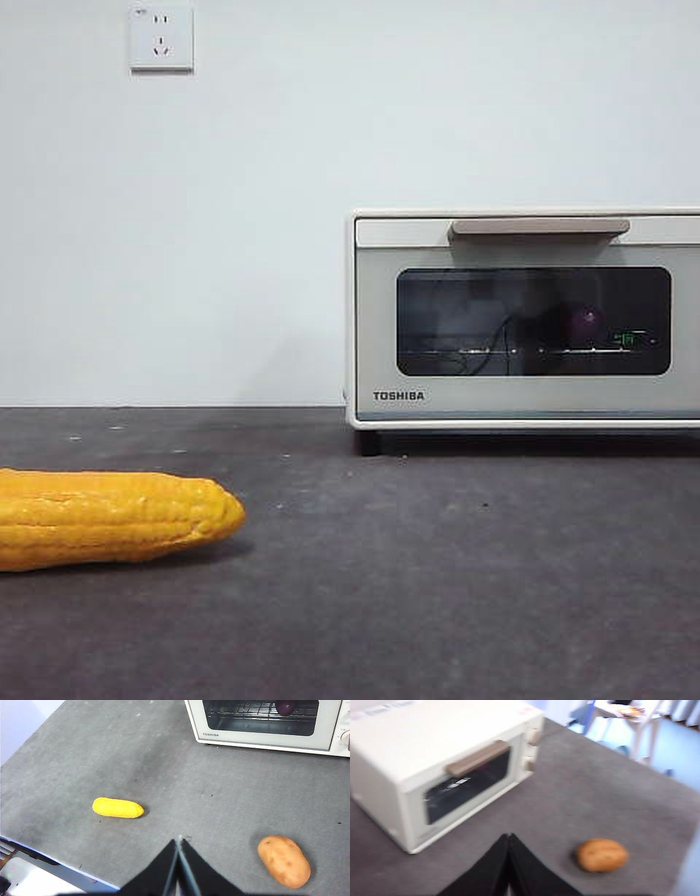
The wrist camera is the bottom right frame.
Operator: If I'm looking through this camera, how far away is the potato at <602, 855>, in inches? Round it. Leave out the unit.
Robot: 21
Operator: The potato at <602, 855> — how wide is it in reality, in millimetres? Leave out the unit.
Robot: 63
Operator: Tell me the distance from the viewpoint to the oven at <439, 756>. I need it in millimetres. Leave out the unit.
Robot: 436
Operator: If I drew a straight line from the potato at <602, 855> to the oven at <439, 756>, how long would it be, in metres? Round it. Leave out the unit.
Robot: 0.34
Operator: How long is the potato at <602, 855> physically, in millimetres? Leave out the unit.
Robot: 100
